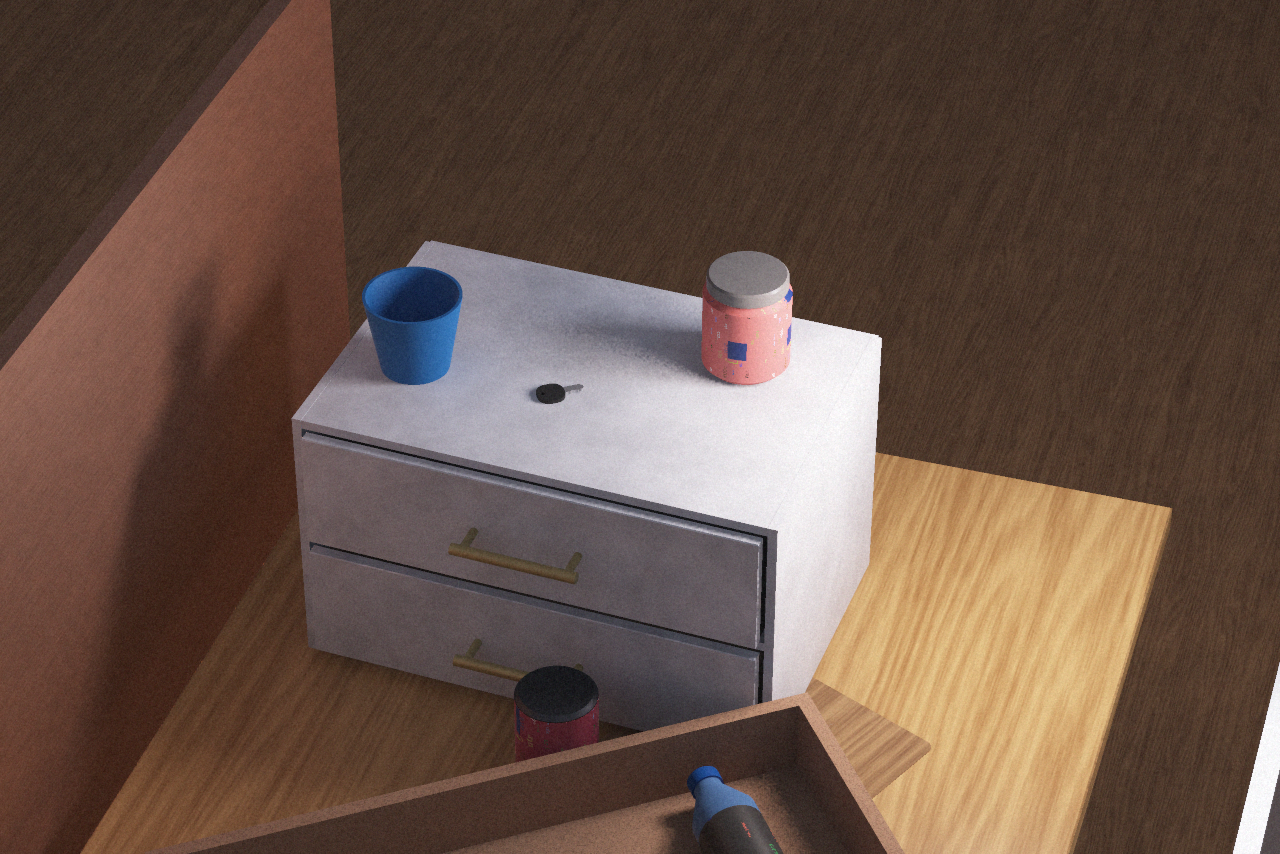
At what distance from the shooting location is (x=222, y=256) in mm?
3153

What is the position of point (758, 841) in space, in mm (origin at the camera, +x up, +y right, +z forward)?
(-351, 100, 2874)

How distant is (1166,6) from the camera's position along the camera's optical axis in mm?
5556

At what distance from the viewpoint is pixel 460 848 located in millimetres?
2950

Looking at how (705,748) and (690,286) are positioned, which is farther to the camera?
(690,286)

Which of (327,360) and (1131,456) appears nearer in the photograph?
(327,360)

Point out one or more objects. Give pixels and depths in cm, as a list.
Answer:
- bottle (727,817): 289.8 cm
- jar (746,318): 299.9 cm

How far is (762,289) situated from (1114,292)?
78.26 inches

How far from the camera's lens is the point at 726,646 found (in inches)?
117.19

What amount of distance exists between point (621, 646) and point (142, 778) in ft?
1.46

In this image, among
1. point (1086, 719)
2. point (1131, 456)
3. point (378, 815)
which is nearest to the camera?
point (378, 815)

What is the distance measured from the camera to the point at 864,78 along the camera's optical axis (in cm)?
537.2

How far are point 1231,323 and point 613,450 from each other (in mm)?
2064

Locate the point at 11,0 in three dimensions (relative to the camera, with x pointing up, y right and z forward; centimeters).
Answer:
(69.9, -103.1, 556.1)

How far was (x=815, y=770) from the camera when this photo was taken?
117.55 inches

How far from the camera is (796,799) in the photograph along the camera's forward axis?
300.1 centimetres

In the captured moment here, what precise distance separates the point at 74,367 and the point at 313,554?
1.061 feet

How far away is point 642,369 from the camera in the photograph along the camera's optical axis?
3.07 metres
